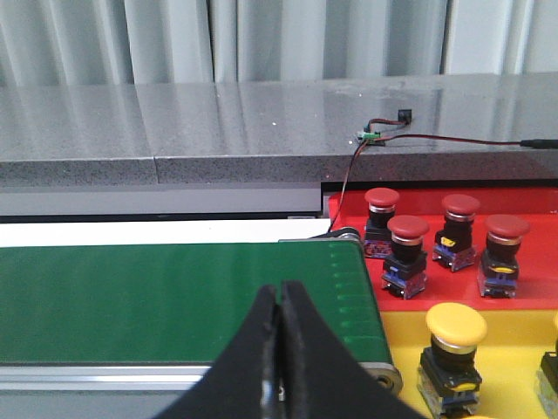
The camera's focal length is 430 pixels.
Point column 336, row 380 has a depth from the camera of 7.0 cm.
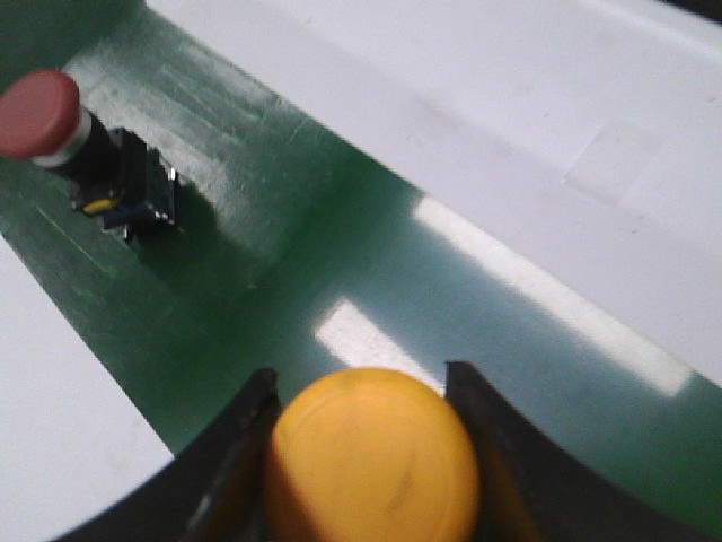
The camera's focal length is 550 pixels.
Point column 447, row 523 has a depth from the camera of 8.3 cm.
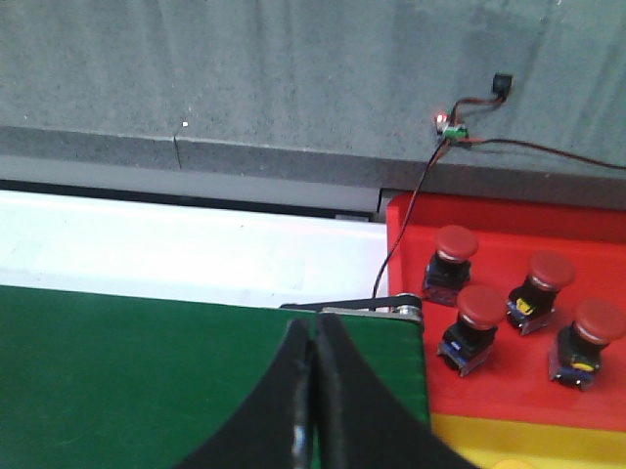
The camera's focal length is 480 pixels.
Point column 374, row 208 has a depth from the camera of 55.5 cm.
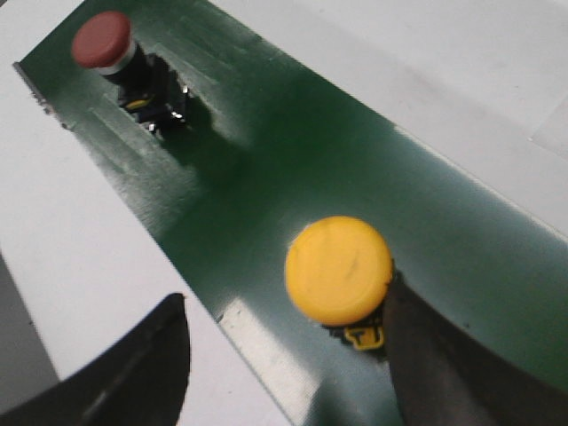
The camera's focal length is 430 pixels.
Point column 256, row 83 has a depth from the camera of 27.9 cm.
